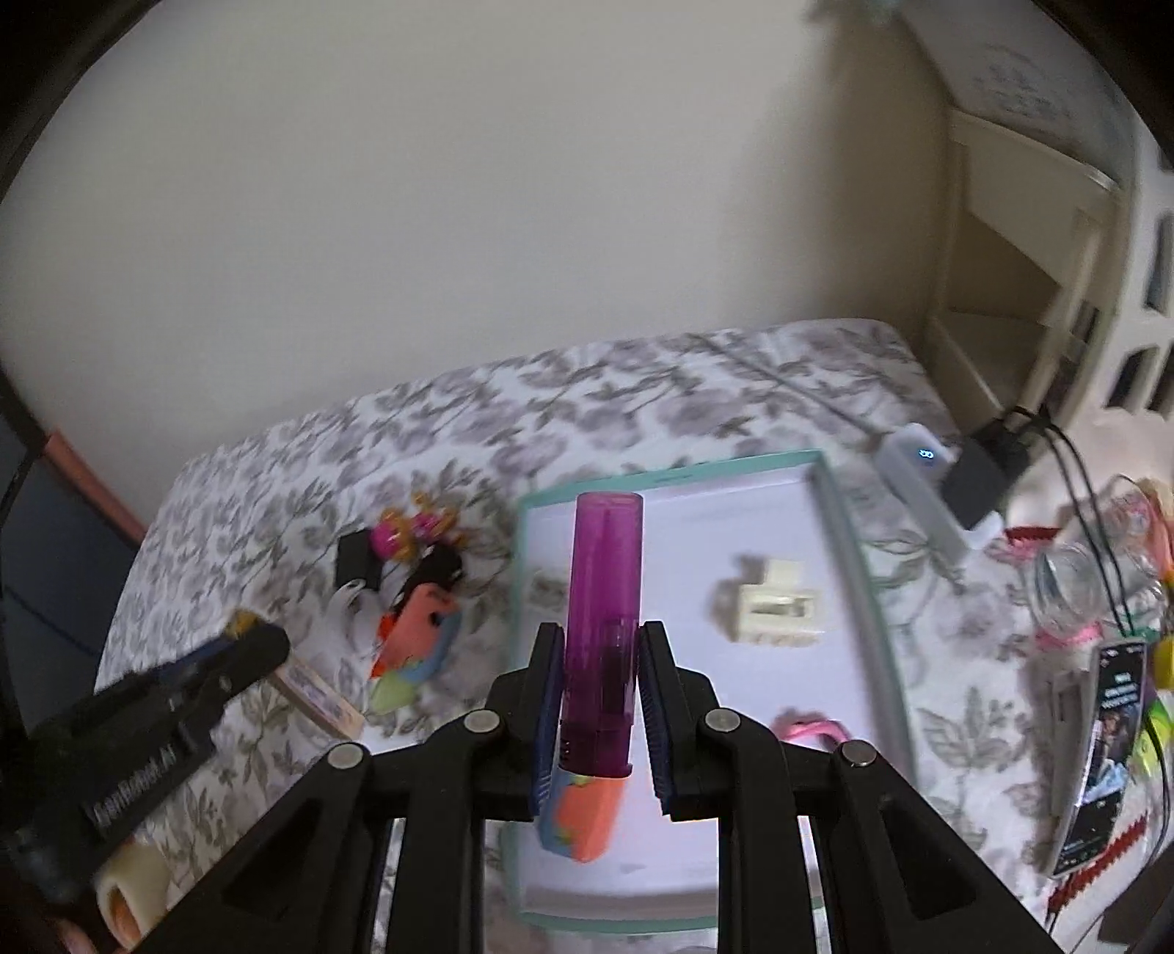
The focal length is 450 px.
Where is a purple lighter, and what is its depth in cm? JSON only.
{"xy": [609, 521], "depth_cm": 12.8}
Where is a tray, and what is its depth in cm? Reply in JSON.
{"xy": [719, 518], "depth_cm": 32.5}
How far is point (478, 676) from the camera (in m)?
0.300
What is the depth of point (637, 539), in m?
0.128
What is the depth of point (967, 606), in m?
0.237
